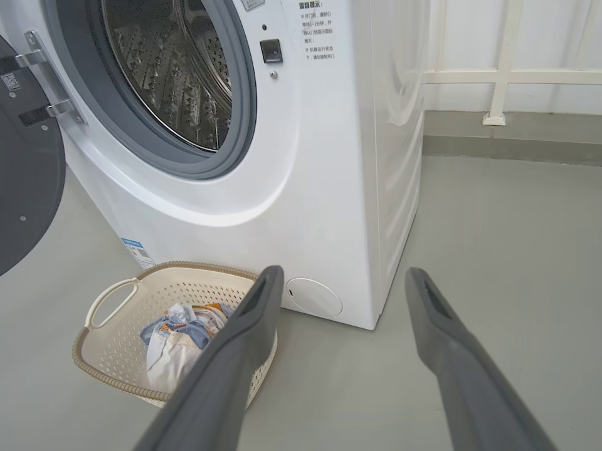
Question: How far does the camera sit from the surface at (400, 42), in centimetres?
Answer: Its depth is about 39.6 centimetres.

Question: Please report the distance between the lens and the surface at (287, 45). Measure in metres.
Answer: Estimated at 0.312 metres.

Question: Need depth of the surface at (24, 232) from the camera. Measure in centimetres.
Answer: 53.2 centimetres or so.

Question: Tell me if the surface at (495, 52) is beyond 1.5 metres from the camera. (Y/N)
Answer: N

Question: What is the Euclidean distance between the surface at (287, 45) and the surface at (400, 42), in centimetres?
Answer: Close to 17.8 centimetres.

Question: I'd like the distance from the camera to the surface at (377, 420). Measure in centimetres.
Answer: The depth is 43.6 centimetres.

